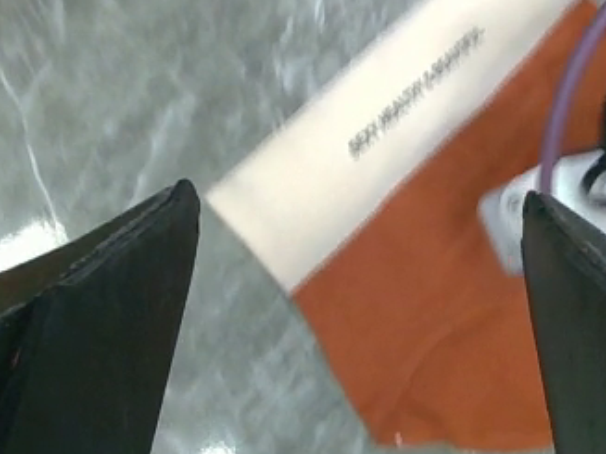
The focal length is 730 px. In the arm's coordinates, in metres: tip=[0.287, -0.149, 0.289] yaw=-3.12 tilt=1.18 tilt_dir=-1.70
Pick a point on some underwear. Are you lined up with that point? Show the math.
Underwear: pixel (445, 291)
Spot straight below the gripper: (210, 279)
Offset right in the picture ≈ 0.142 m
Offset up in the picture ≈ -0.003 m
Picture right, in the arm's axes = (cos(yaw), sin(yaw)) = (cos(-3.12), sin(-3.12)) = (-1.000, -0.022)
Picture up, in the arm's axes = (-sin(yaw), cos(yaw)) = (0.022, -1.000)
Move = offset right × picture right + offset up × picture up = 0.142 × (-1.000, -0.022) + (-0.003) × (0.022, -1.000) = (-0.142, 0.000) m
Target = tip + move = (0.287, -0.149) + (-0.142, 0.000) = (0.145, -0.149) m
Distance to move = √((-0.142)² + 0.000²) = 0.142 m
Lined up (within 0.02 m)? 0.142 ≥ 0.02, so no
